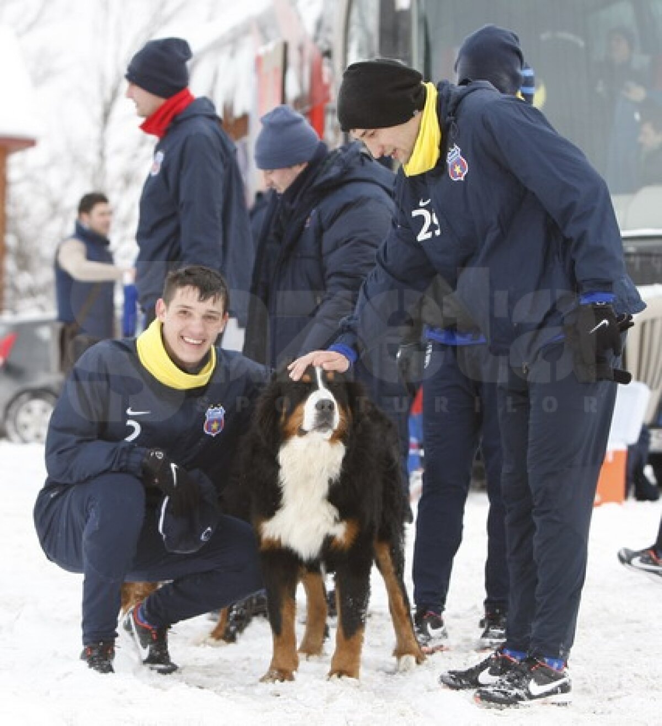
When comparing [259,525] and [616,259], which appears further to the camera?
[259,525]

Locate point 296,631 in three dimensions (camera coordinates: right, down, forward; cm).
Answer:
(-13, 102, 916)

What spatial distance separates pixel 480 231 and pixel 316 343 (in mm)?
2475

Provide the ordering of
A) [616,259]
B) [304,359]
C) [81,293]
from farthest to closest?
1. [81,293]
2. [304,359]
3. [616,259]

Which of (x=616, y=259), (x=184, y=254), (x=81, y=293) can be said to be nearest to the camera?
(x=616, y=259)

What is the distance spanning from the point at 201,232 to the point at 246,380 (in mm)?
2129

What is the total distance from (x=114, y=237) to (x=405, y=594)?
5222cm

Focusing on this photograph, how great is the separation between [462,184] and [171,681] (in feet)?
6.04

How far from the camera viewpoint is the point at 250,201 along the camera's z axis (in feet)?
64.8

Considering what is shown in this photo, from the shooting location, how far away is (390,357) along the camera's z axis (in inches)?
404

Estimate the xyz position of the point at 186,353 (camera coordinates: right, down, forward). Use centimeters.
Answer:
(-48, -3, 808)

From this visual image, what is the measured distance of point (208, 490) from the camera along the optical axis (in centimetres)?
812

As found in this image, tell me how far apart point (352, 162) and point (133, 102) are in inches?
56.2

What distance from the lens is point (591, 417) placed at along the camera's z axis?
691cm

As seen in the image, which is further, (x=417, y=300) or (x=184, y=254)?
(x=184, y=254)

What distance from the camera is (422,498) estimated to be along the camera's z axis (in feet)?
29.7

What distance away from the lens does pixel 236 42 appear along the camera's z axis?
22.0 metres

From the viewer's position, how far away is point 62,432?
25.6 feet

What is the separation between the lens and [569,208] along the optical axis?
6570 mm

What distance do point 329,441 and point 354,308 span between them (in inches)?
60.4

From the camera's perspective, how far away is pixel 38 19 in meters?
65.2

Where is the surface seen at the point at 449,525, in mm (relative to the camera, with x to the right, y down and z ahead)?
(436, 600, 8906)
